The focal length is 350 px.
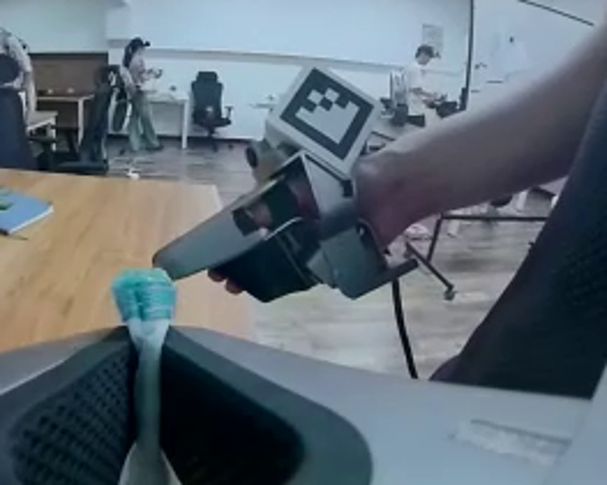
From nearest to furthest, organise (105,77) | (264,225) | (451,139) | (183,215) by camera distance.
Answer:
(264,225) < (451,139) < (183,215) < (105,77)

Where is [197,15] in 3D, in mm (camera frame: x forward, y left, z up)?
(3901, 1214, 3031)

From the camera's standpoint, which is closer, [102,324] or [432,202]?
[432,202]

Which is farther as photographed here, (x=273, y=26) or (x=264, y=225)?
(x=273, y=26)

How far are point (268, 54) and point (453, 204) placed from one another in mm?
4901

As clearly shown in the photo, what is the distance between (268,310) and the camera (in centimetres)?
190.3

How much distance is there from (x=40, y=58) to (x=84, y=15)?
2.936ft

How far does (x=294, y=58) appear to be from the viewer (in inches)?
181.91

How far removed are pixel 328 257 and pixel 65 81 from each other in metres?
4.94

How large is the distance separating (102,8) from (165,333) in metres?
5.10

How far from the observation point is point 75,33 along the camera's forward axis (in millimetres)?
3348

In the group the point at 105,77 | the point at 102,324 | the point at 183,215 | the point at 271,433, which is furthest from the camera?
the point at 105,77

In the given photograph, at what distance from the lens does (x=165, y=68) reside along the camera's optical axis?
4.09 m

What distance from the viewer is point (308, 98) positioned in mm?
234

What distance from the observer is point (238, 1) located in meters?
4.01

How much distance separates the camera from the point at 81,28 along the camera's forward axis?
132.36 inches

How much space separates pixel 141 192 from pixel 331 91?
2.468 ft

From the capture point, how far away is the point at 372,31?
4796mm

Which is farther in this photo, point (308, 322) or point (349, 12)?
point (349, 12)

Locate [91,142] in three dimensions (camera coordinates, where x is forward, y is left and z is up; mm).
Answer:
(1836, 1297, 604)

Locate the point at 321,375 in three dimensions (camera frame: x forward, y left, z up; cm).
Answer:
(8.8, -0.5, -3.1)

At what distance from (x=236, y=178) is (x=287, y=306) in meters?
2.10

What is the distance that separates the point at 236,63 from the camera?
4399 mm
